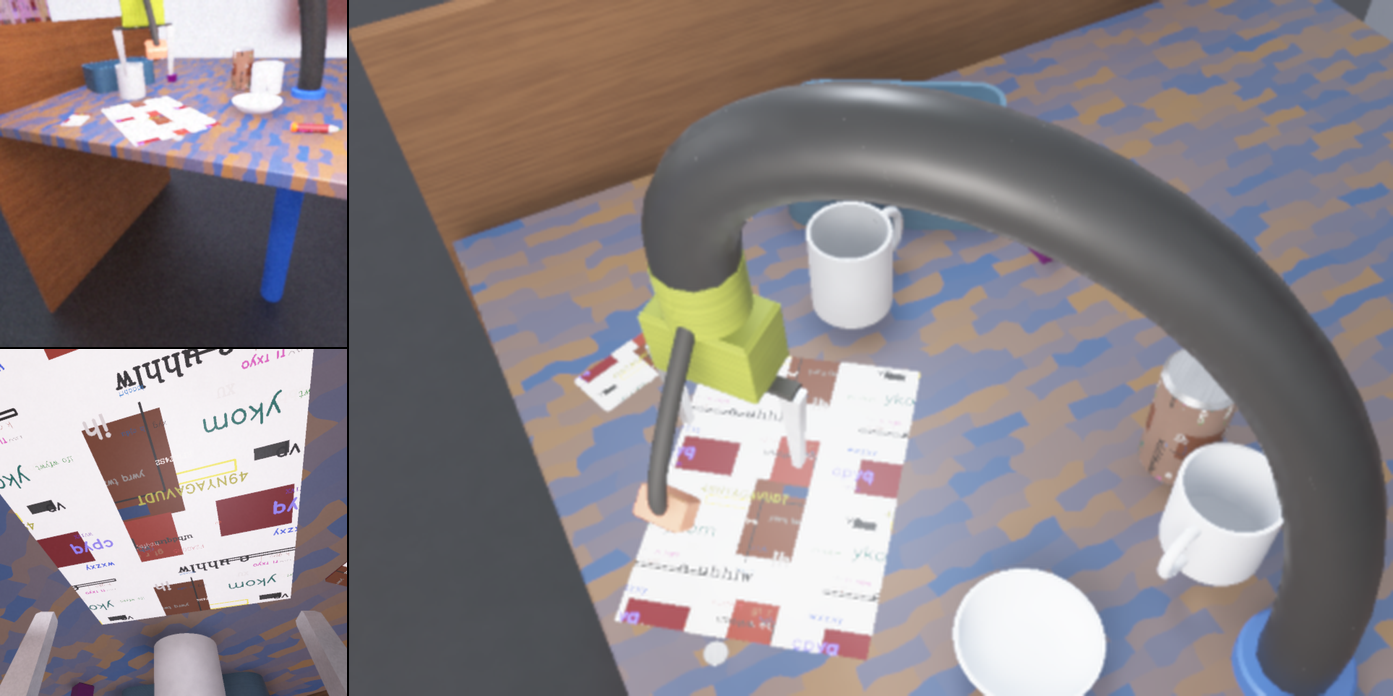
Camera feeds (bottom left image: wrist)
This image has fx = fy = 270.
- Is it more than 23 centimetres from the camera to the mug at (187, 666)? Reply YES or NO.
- YES
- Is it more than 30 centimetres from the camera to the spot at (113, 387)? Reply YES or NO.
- NO
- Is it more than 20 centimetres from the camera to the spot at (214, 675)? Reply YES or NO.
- YES
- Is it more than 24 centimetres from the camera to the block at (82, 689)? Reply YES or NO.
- YES
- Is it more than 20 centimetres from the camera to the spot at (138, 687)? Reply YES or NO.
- YES
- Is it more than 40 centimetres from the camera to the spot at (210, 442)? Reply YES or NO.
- NO
